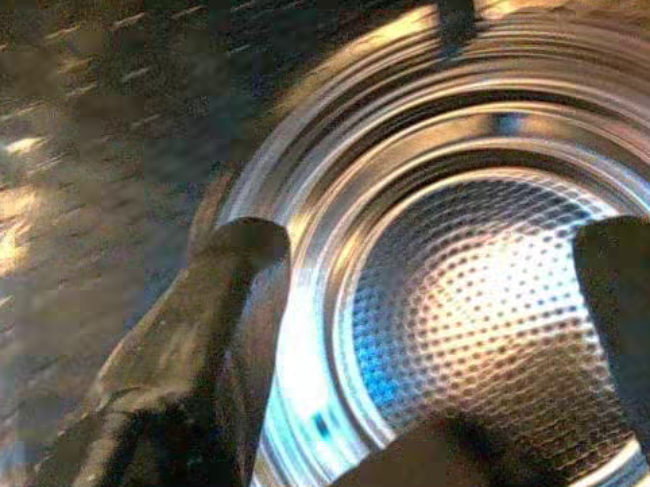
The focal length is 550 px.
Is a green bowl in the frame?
No
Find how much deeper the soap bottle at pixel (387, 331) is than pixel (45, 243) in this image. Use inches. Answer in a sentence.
I don't see any soap bottle in this image.
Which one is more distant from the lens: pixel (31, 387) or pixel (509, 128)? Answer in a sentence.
In this photo, of pixel (31, 387) and pixel (509, 128), the more distant one is pixel (509, 128).
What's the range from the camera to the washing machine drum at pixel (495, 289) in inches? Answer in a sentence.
As far as I can tell, the washing machine drum at pixel (495, 289) is 21.0 inches from the camera.
